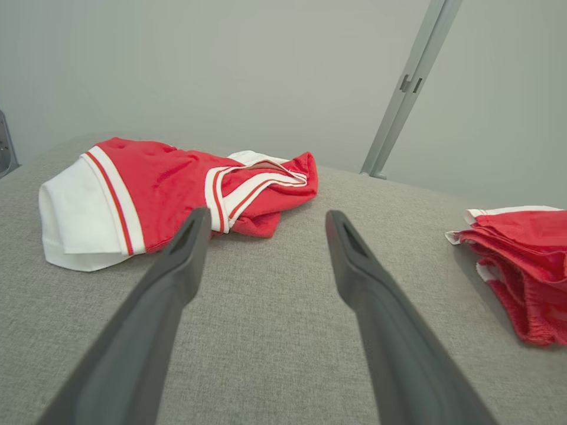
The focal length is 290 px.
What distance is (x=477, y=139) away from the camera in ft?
2.535

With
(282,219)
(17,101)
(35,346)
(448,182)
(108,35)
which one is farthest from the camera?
(448,182)

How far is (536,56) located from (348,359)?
837 millimetres

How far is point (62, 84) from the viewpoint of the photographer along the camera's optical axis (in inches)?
23.81

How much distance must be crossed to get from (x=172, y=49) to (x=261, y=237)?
1.766 ft

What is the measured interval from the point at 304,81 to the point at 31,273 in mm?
620

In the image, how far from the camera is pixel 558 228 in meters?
0.301

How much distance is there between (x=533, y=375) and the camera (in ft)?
0.759

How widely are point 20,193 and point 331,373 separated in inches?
12.91

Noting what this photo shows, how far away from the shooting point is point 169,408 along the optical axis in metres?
0.157

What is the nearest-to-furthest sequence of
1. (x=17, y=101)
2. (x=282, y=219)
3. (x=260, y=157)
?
1. (x=282, y=219)
2. (x=260, y=157)
3. (x=17, y=101)

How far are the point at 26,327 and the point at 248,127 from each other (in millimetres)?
613

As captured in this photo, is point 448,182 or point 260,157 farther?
point 448,182

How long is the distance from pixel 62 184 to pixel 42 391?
0.139 m

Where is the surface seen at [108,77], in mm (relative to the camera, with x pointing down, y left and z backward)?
(-310, 399, -608)

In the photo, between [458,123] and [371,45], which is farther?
[458,123]

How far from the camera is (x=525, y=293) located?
0.822 feet

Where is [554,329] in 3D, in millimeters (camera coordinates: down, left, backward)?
(95, -219, -242)

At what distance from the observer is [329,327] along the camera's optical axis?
0.220 m

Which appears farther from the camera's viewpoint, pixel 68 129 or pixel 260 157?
pixel 68 129

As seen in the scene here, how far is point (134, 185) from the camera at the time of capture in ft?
0.731

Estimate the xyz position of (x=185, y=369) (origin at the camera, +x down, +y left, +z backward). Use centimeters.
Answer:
(9.7, 6.0, -17.3)

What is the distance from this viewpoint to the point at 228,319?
205 mm
